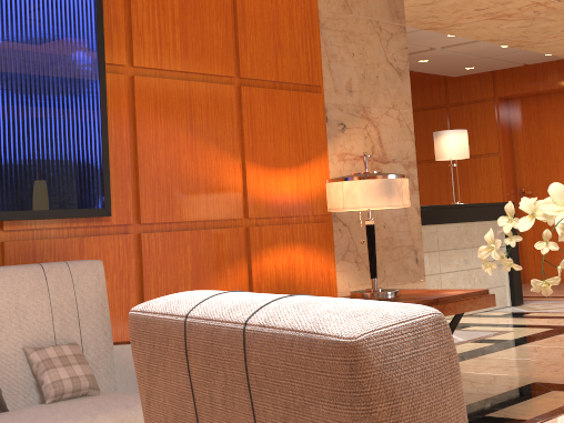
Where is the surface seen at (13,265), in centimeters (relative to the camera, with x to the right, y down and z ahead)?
(-112, 23, 411)

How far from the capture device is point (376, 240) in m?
6.54

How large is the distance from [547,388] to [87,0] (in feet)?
11.5

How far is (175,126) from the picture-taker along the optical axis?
16.9 feet

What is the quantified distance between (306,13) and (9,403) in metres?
3.15

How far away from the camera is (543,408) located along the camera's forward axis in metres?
5.40

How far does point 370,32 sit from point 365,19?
0.32 feet

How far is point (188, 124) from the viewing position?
5218mm

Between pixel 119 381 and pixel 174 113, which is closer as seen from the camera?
pixel 119 381

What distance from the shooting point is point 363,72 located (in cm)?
655

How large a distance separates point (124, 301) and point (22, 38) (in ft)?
4.47

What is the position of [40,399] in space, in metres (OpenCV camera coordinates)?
(-0.97, 0.75, 4.03)

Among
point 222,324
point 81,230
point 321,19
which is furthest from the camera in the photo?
point 321,19

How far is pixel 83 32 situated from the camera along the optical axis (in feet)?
15.2

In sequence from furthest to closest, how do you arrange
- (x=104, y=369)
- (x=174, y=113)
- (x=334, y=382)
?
1. (x=174, y=113)
2. (x=104, y=369)
3. (x=334, y=382)

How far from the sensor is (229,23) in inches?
217

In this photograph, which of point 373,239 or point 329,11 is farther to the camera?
point 329,11

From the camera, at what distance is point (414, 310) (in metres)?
0.92

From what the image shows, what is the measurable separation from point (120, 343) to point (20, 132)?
1.03 meters

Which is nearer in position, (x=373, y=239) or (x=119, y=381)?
(x=119, y=381)

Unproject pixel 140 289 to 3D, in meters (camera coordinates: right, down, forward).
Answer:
(-0.71, 0.38, 4.94)

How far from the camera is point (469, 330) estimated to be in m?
9.10

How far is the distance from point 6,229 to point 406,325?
3.69 meters
